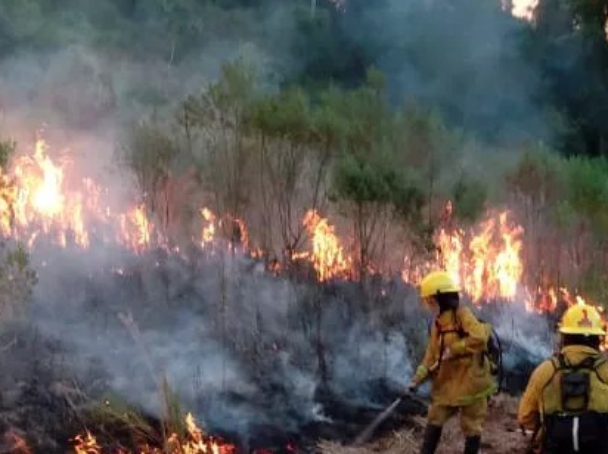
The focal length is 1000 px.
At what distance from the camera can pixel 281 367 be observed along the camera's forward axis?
36.6 feet

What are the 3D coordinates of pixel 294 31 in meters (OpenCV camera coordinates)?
(-0.30, -6.40, 33.01)

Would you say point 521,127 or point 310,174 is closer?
point 310,174

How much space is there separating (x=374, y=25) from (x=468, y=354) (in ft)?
95.2

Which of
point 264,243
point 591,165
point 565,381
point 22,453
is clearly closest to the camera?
point 565,381

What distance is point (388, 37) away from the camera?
3473cm

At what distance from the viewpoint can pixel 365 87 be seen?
16142 mm

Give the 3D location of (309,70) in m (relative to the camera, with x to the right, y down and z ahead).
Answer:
(0.18, -5.13, 32.86)

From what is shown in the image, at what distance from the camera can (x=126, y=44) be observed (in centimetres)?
2732

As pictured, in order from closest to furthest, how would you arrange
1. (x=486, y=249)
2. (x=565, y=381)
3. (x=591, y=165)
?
1. (x=565, y=381)
2. (x=486, y=249)
3. (x=591, y=165)

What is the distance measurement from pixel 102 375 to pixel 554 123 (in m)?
22.6

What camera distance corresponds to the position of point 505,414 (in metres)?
10.7

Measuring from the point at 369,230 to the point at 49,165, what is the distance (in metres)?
4.71

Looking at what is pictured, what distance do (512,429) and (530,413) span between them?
15.4 ft

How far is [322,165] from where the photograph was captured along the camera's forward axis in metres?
14.2

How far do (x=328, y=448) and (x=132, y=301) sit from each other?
403 centimetres

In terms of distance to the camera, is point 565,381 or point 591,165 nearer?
point 565,381

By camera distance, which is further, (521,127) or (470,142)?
(521,127)

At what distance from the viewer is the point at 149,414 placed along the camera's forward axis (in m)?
9.30

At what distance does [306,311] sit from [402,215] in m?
2.27

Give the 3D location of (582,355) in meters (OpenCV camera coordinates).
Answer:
(1.49, 0.69, 5.28)

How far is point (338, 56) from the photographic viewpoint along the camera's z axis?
1333 inches

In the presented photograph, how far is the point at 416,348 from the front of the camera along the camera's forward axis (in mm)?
12613
